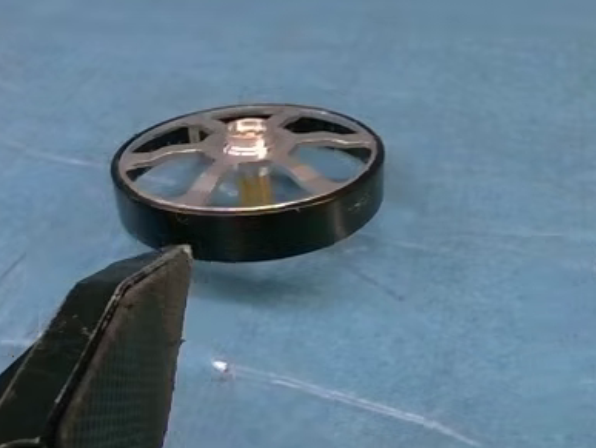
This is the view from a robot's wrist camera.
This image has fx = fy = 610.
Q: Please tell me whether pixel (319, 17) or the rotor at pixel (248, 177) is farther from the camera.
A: pixel (319, 17)
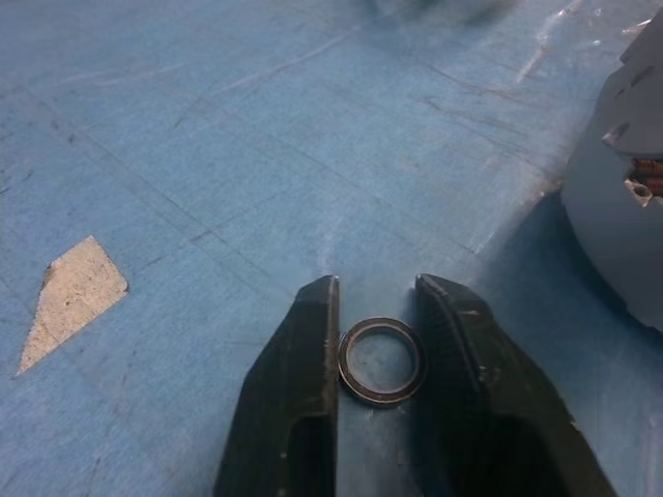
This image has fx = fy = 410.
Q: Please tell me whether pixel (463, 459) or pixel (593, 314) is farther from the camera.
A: pixel (593, 314)
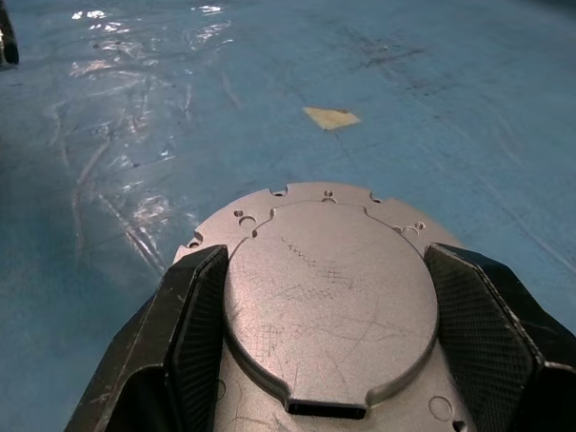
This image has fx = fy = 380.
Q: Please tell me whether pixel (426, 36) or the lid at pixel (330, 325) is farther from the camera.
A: pixel (426, 36)
